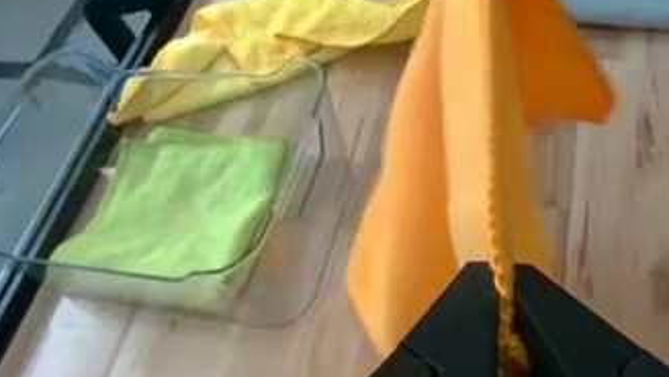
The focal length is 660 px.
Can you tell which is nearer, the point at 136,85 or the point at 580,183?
the point at 580,183

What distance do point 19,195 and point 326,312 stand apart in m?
0.294

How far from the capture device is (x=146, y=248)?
0.529m

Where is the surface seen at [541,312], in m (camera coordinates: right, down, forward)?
(0.026, 0.016, 0.080)

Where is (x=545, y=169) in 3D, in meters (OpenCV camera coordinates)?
(0.157, -0.015, 0.478)

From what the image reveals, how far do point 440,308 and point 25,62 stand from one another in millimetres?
2620

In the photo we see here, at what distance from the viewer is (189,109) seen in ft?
2.075

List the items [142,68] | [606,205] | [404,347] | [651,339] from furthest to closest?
1. [142,68]
2. [606,205]
3. [651,339]
4. [404,347]

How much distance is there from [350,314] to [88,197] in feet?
0.890

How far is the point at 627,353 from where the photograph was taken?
6.8 cm

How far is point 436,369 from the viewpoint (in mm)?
68

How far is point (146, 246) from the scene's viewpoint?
529mm

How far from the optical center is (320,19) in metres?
0.609

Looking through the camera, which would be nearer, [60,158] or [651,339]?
[651,339]

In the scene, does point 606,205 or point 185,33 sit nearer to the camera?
point 606,205

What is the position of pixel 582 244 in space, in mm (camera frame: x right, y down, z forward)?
(170, 39, 435)

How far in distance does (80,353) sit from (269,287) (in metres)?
0.145

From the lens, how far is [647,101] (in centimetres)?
48.1

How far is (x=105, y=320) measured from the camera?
0.532m

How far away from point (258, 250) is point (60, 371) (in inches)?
6.42

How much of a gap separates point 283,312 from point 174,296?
82 mm

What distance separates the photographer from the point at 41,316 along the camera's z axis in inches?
21.80

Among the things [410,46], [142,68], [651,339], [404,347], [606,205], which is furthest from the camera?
[142,68]
